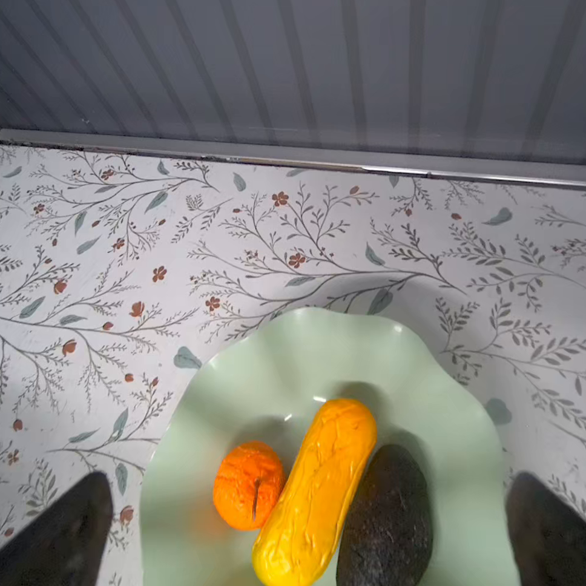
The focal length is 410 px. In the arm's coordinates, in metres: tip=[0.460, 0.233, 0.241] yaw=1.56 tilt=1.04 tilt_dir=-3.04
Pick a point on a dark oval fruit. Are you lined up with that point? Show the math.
Dark oval fruit: at (385, 546)
Going straight down, the gripper lands at: (366, 522)
Gap right in the image ≈ 0.010 m
Gap up in the image ≈ -0.011 m
Image right, in the arm's axes = (cos(yaw), sin(yaw)) = (cos(1.56), sin(1.56)) = (0.011, 1.000)
Image up, in the arm's axes = (-sin(yaw), cos(yaw)) = (-1.000, 0.011)
Move = gap right × image right + gap up × image up = 0.010 × (0.011, 1.000) + (-0.011) × (-1.000, 0.011) = (0.011, 0.010) m
Goal = tip + move = (0.460, 0.233) + (0.011, 0.010) = (0.471, 0.243) m
Distance to move = √(0.011² + 0.010²) = 0.015 m
Lined up (within 0.02 m)? 0.015 < 0.02, so yes
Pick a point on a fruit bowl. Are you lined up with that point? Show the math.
Fruit bowl: at (321, 354)
Going straight down, the gripper lands at: (366, 522)
Gap right in the image ≈ -0.027 m
Gap up in the image ≈ 0.102 m
Image right, in the arm's axes = (cos(yaw), sin(yaw)) = (cos(1.56), sin(1.56)) = (0.011, 1.000)
Image up, in the arm's axes = (-sin(yaw), cos(yaw)) = (-1.000, 0.011)
Move = gap right × image right + gap up × image up = -0.027 × (0.011, 1.000) + 0.102 × (-1.000, 0.011) = (-0.102, -0.026) m
Goal = tip + move = (0.460, 0.233) + (-0.102, -0.026) = (0.358, 0.207) m
Distance to move = √((-0.102)² + (-0.026)²) = 0.105 m
Lined up (within 0.02 m)? 0.105 ≥ 0.02, so no
